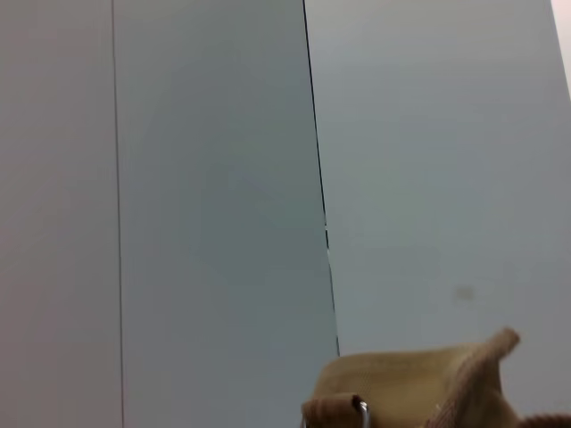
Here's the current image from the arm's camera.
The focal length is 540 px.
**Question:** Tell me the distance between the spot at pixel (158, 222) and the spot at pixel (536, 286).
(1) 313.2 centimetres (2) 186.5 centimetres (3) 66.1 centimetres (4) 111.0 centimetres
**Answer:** 3

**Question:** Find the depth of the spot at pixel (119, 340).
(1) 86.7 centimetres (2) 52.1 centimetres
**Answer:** 2

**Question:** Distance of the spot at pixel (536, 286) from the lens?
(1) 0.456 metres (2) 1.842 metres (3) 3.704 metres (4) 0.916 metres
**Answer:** 4

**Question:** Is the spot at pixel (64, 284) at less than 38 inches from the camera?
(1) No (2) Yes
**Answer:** 2

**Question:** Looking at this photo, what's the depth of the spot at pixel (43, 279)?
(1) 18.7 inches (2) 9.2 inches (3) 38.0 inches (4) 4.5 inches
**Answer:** 1

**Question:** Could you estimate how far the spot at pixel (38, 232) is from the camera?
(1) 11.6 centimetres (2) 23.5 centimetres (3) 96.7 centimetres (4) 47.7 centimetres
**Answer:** 4

